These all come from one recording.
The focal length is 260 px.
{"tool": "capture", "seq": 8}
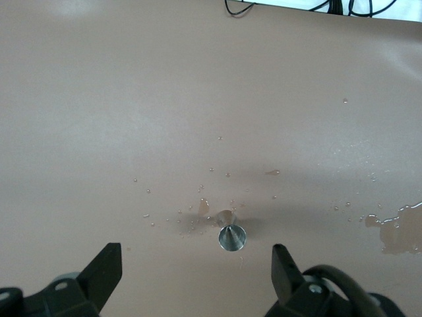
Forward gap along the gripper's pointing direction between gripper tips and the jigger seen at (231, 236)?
27.3 cm
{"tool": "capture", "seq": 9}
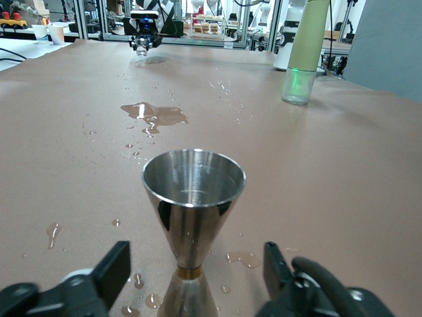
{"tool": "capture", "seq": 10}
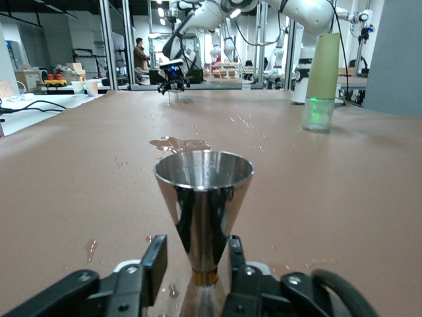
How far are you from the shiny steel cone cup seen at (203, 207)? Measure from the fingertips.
6.0 cm
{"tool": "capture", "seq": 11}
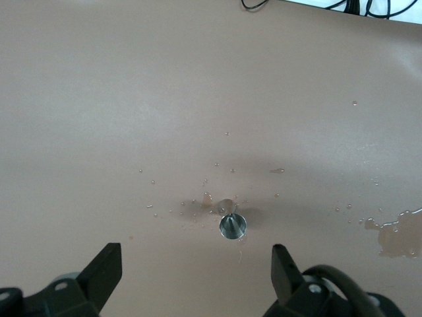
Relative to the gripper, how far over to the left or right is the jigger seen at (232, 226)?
4.4 cm right
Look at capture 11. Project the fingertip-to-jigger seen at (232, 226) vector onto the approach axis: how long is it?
28.4 cm
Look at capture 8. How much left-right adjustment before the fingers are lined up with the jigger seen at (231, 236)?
4.2 cm right
